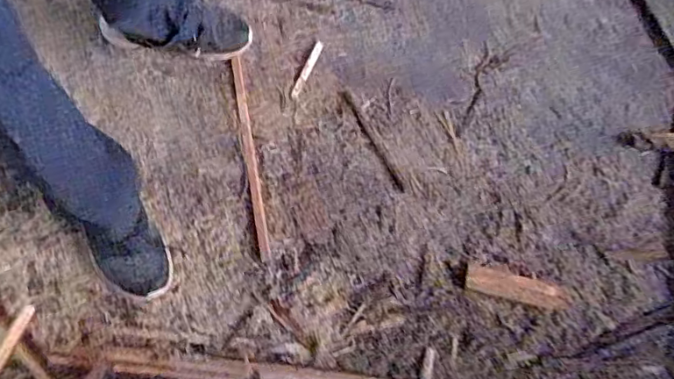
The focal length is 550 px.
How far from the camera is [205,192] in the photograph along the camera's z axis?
2.924 feet

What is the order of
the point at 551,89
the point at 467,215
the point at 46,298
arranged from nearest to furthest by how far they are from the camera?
the point at 46,298 < the point at 467,215 < the point at 551,89

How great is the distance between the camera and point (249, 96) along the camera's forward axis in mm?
975

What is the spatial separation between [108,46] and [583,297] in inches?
36.11

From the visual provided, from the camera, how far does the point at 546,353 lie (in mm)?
854

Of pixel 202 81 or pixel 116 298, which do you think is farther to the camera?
pixel 202 81

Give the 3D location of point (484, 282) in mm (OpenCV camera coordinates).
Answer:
(230, 145, 880)

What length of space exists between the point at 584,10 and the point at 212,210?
35.13 inches

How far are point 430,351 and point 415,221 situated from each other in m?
0.209

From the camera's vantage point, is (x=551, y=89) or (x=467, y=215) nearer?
(x=467, y=215)

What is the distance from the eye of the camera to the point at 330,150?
95.8 cm

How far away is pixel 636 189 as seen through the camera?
948 mm

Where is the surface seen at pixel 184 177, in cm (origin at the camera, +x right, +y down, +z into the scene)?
(-25.7, -2.0, 90.0)

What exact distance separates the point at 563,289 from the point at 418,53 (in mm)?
497

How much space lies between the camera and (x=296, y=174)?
0.929m

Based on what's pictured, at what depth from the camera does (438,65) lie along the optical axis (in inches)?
41.98

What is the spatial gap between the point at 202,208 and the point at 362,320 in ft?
1.020

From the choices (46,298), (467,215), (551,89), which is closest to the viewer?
(46,298)

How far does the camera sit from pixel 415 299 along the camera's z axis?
864mm

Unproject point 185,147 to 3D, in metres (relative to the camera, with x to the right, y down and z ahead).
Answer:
(-0.262, -0.072, 0.922)

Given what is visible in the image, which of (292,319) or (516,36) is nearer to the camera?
(292,319)

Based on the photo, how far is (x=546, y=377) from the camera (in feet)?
2.764

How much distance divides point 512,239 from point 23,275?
0.779 meters
